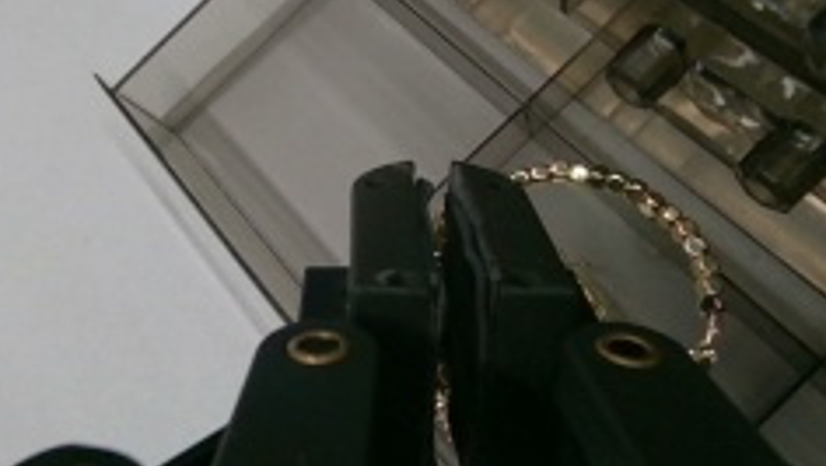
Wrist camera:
Planning a pinch grasp on the small knob near column 792, row 159: how wide is it, in millimeters? Use a full sentence. The small knob near column 792, row 159 has a width of 12 millimetres.
What's the depth of the small knob near column 792, row 159 in this frame, in millimeters? Use a full sentence. Relative to the camera, the small knob near column 792, row 159 sits at a depth of 106 millimetres.
